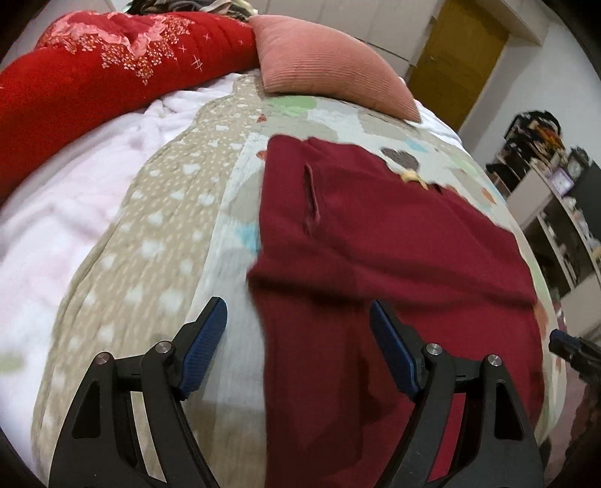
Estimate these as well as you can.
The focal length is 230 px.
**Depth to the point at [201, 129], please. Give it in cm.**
Approx. 24.4 cm.

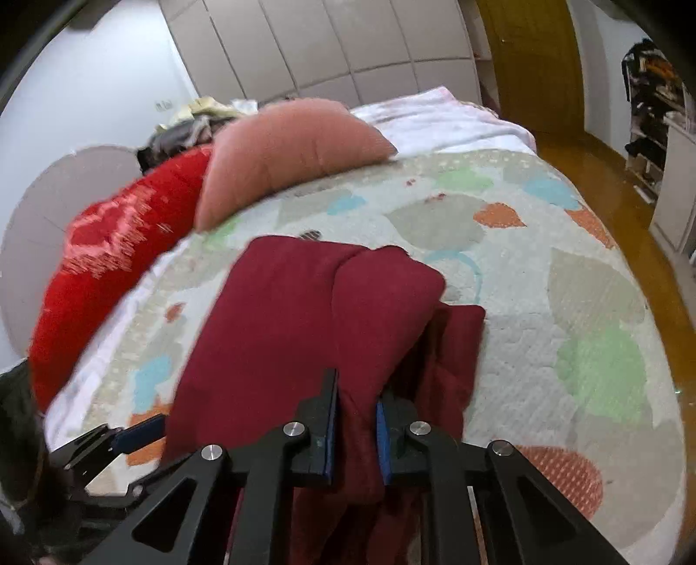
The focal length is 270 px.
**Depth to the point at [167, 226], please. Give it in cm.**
Approx. 51.0 cm.

